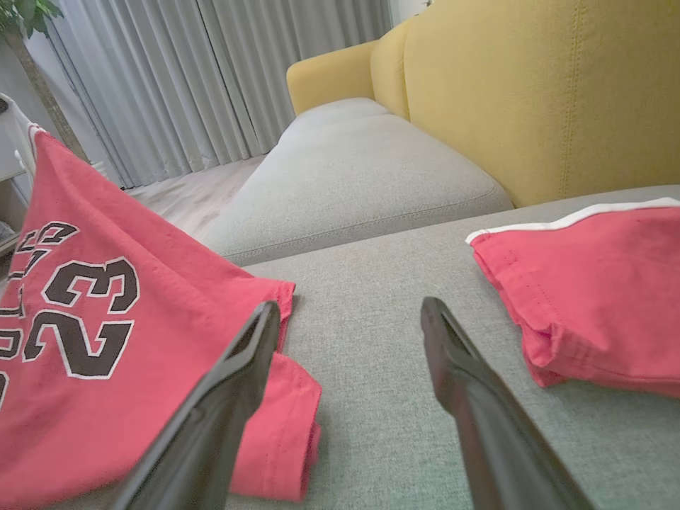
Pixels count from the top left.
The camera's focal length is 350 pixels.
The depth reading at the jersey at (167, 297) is 0.26 m.
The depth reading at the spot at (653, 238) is 0.21 m.
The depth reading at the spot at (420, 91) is 1.20 m.
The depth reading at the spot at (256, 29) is 3.17 m.
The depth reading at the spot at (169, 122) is 3.48 m.
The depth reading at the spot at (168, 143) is 3.56 m.
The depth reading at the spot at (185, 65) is 3.27 m.
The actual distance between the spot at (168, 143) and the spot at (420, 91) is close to 3.12 m.
